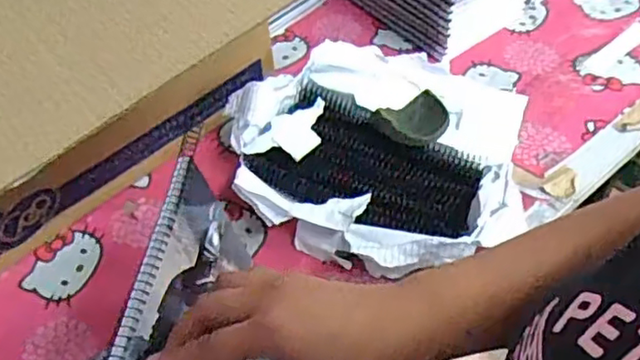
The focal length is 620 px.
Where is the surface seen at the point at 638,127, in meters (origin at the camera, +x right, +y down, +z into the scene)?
(0.365, -0.060, 0.715)

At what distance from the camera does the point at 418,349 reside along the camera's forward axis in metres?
0.351

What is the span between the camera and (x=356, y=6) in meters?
0.871

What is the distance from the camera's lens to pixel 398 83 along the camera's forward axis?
0.703 metres

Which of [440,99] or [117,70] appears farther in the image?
[440,99]

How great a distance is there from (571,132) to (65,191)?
1.810 feet

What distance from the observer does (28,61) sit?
0.422m

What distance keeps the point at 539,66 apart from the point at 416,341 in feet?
1.753

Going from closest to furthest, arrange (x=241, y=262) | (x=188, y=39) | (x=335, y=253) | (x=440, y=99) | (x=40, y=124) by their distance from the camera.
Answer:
(x=40, y=124), (x=188, y=39), (x=241, y=262), (x=335, y=253), (x=440, y=99)

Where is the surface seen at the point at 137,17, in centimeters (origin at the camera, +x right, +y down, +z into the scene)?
(-13.1, -11.7, 44.9)

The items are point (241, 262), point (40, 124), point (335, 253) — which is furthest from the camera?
point (335, 253)

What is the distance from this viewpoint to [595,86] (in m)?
0.758

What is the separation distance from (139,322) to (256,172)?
279 mm

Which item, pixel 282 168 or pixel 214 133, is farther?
pixel 214 133

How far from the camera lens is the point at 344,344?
34.4cm

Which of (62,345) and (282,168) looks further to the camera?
(282,168)

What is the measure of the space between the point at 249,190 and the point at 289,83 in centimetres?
14.9

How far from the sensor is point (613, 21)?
827 millimetres

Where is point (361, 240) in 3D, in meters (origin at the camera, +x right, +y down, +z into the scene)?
(0.039, 0.057, 0.589)

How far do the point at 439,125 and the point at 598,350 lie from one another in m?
0.451

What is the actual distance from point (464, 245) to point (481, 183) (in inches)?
3.19

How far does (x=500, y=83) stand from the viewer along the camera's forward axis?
2.519ft

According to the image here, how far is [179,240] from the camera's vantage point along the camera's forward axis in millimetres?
443
